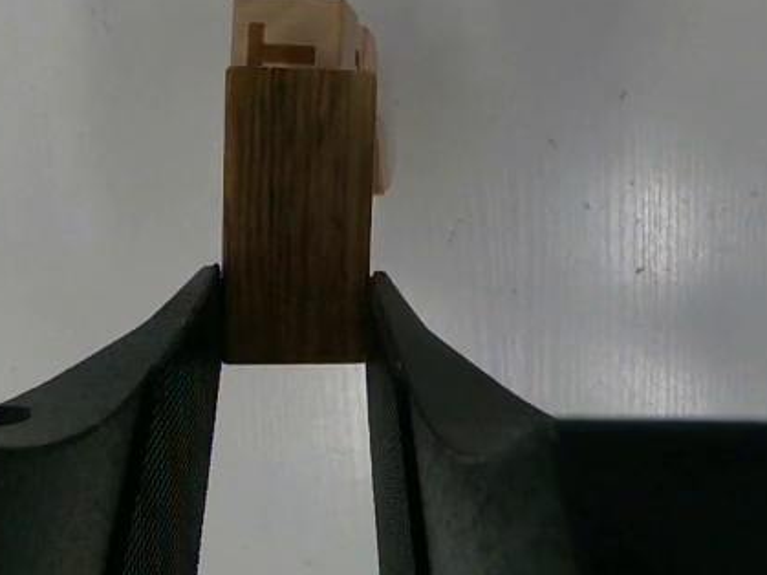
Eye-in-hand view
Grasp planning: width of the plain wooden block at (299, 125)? 2.9cm
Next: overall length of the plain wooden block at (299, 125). 5.9cm
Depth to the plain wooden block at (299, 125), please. 14.3cm
